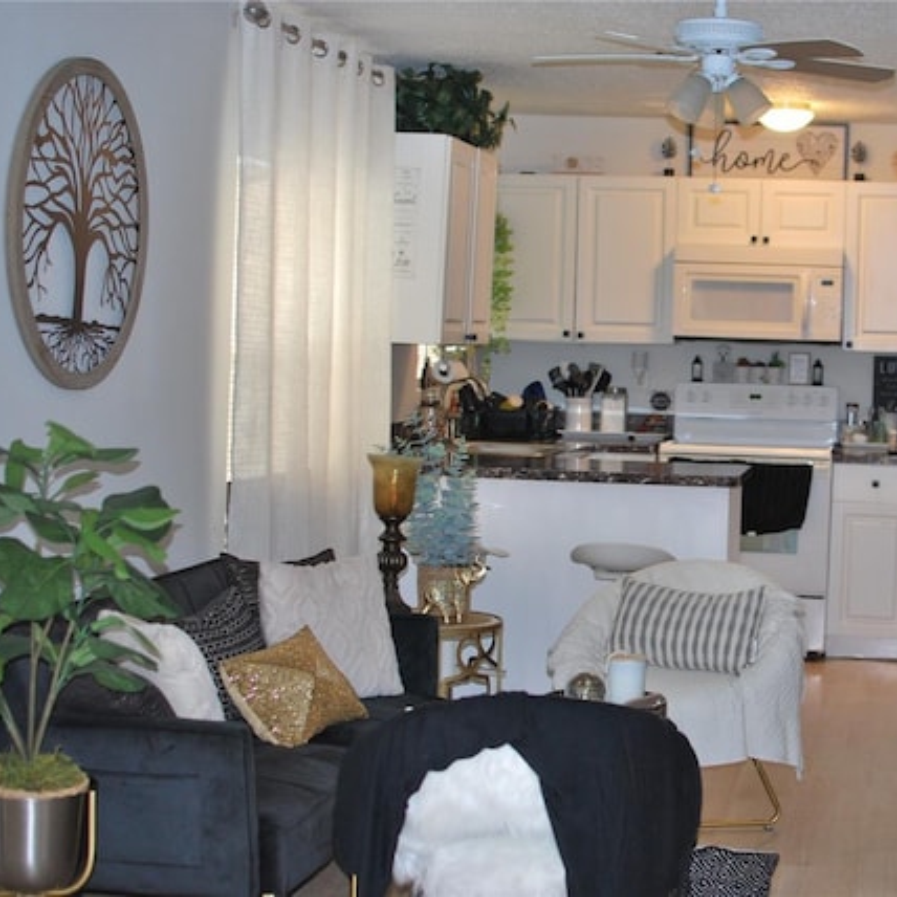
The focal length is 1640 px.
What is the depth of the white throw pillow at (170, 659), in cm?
380.5
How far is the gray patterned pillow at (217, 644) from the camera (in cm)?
422.7
